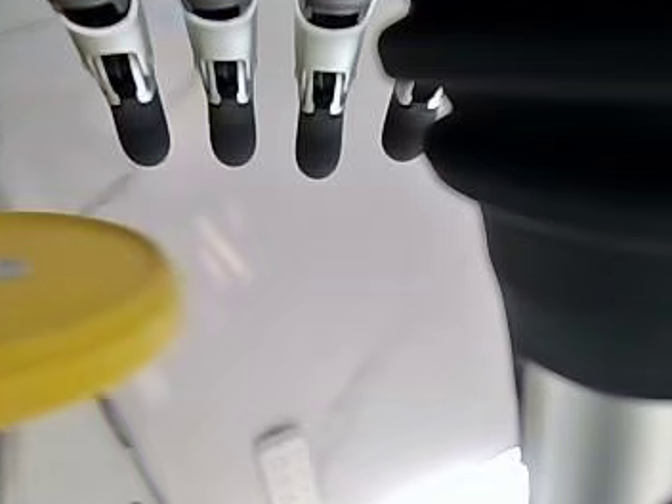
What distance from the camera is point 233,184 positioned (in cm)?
66.7

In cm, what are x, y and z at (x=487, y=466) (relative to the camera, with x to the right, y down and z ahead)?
(27.4, 39.2, 107.1)

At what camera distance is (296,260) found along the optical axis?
73.8 centimetres

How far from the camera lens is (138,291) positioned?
27.1 centimetres

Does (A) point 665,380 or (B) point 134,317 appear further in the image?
(B) point 134,317

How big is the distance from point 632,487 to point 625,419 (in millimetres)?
11

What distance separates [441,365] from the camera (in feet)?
3.01

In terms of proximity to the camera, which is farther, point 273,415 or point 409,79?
point 273,415

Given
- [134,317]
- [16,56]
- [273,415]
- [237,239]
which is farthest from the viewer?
[273,415]

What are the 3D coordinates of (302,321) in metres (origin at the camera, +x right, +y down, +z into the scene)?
(-0.046, 0.093, 0.776)

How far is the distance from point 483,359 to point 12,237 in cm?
77.7

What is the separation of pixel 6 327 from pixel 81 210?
0.41 metres

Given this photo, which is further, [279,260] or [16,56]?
[279,260]

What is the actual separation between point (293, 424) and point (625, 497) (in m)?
0.80

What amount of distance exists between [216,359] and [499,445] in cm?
58.7

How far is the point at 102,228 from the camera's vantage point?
34.1cm

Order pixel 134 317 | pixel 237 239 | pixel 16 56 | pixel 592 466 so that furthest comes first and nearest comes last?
pixel 237 239 → pixel 16 56 → pixel 134 317 → pixel 592 466

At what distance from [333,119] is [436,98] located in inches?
1.10

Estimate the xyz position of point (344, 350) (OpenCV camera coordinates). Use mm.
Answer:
(10, 139, 825)

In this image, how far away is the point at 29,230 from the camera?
0.33 m

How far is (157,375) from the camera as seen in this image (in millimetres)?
713

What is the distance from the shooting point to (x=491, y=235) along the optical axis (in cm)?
6.8

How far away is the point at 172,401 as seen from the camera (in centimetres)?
73.6
